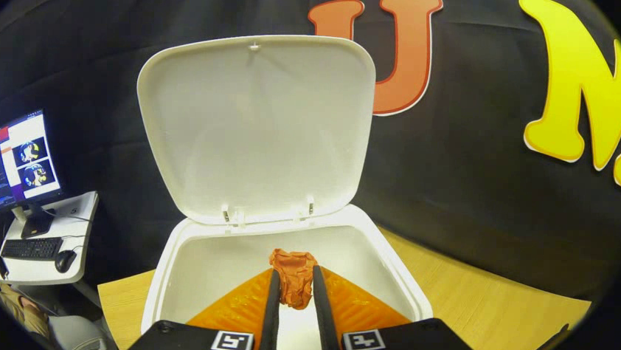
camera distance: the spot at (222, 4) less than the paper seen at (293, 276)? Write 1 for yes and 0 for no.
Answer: 0
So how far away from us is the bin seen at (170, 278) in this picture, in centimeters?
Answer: Roughly 16.9 centimeters from the viewpoint.
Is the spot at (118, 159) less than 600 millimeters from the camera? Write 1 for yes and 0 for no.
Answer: 0
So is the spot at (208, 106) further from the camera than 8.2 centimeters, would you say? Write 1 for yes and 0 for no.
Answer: 1
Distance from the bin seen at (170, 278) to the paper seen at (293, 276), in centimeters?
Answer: Roughly 12.7 centimeters.
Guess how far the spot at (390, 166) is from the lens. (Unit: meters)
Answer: Looks like 0.454 meters.
